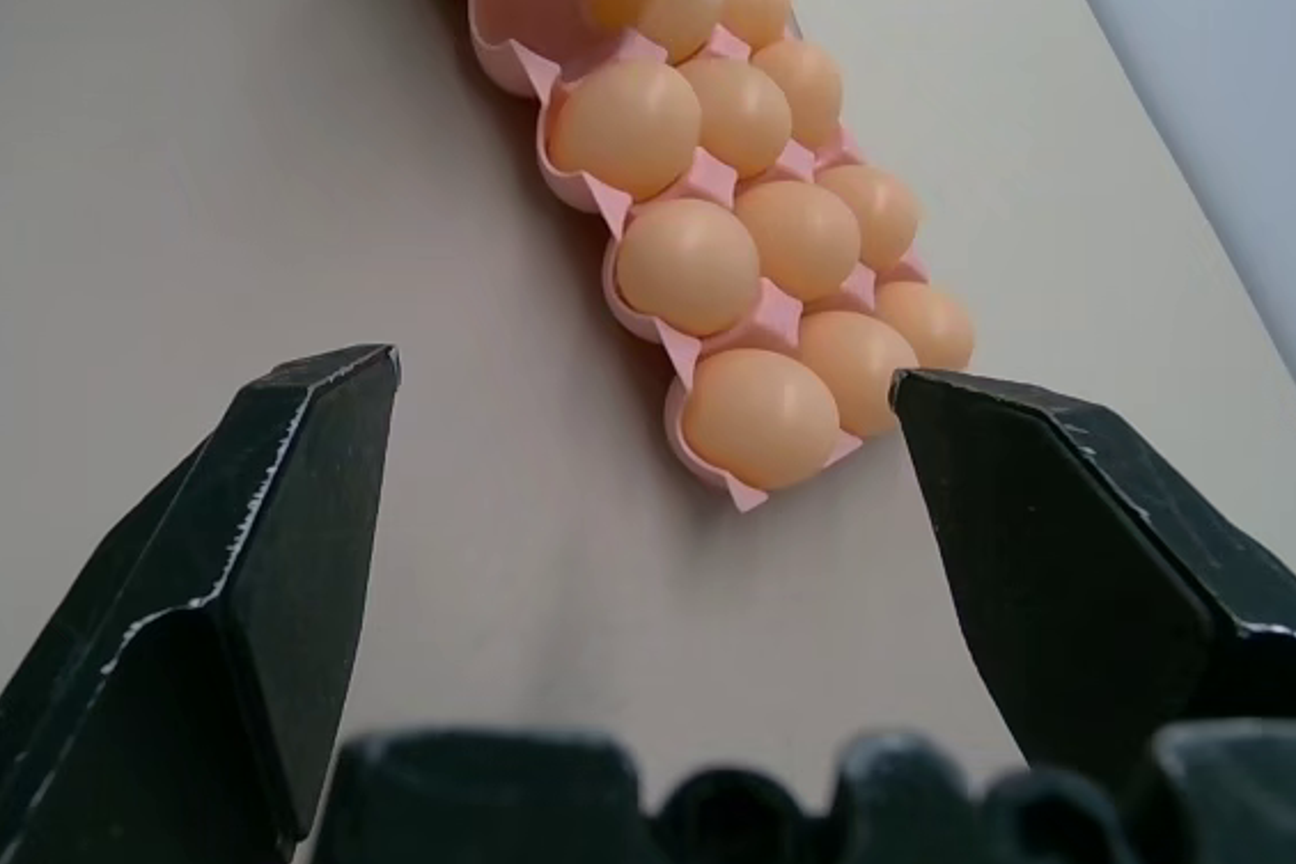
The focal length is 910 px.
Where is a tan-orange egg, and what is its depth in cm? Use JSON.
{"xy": [629, 124], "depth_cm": 26.2}
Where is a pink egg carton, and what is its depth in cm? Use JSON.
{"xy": [537, 42], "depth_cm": 29.0}
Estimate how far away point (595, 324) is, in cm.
27.5
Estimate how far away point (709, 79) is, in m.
0.288
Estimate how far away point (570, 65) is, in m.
0.287
